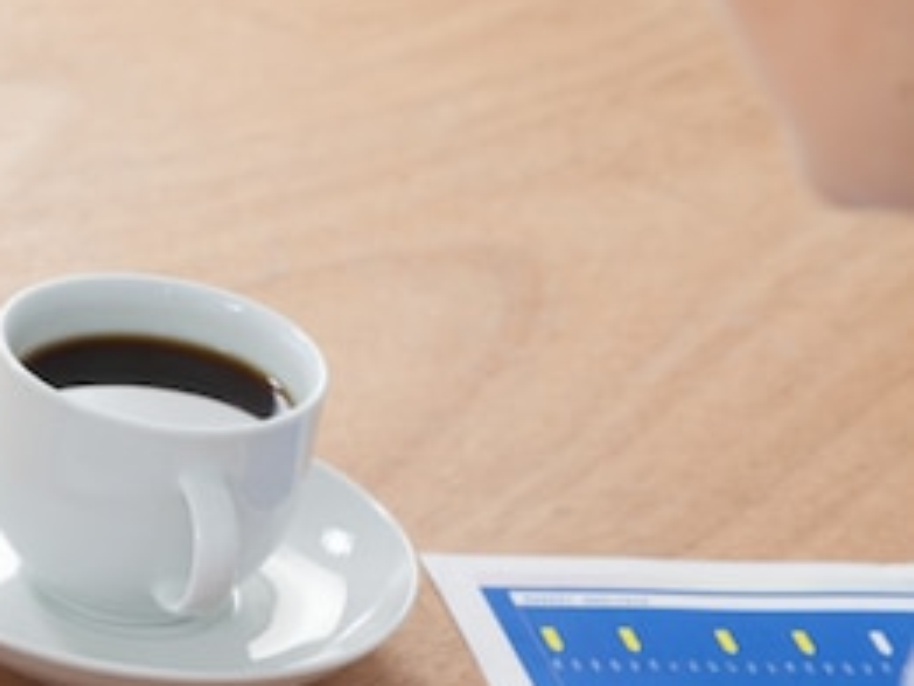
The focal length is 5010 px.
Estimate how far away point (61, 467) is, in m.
1.416
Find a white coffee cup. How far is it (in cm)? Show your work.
Position in the image: (145, 442)
Endpoints: (134, 621), (155, 278)
Size in pixels = √((155 − 134)² + (621 − 278)²) = 344 px
True size ≈ 9.8 cm
Distance = focal length × true size ÷ size in pixels = 5010 × 9.8 ÷ 344 = 142.7 cm
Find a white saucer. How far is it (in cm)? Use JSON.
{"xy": [110, 659], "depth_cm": 143.0}
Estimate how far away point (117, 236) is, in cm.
166.2
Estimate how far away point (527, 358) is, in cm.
161.8
